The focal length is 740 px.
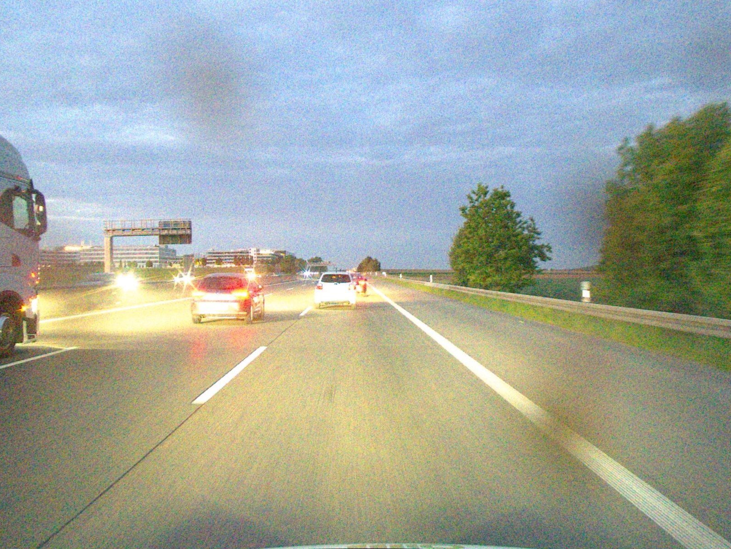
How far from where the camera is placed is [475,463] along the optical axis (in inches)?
239

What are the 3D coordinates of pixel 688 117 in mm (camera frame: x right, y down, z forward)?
(9324, -4306, 21281)

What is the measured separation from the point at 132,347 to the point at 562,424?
10.2 m

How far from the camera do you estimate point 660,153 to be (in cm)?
2365

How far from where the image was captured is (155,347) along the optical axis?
1516 centimetres

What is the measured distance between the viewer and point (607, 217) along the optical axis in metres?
27.1

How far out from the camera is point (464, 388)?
10.0 m

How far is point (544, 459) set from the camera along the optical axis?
244 inches

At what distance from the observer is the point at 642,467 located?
593 centimetres

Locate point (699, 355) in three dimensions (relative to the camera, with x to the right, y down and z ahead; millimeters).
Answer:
(6034, 1391, 13319)

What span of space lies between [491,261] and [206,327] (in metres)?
36.0

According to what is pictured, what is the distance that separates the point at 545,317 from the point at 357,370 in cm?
1354

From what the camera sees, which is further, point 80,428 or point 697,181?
point 697,181

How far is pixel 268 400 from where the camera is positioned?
29.4ft

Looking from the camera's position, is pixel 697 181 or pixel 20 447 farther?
pixel 697 181

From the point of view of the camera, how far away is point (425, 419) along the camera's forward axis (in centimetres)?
780

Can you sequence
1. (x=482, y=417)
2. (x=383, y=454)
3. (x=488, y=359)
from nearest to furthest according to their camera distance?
(x=383, y=454), (x=482, y=417), (x=488, y=359)

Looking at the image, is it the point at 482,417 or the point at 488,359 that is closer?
the point at 482,417

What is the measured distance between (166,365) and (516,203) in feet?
149

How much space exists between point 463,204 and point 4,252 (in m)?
46.5

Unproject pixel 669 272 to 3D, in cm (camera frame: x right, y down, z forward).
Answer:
(909, -4, 2203)

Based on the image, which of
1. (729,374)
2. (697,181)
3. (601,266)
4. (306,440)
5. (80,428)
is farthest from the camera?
(601,266)

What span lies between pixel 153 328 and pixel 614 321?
12.1 m
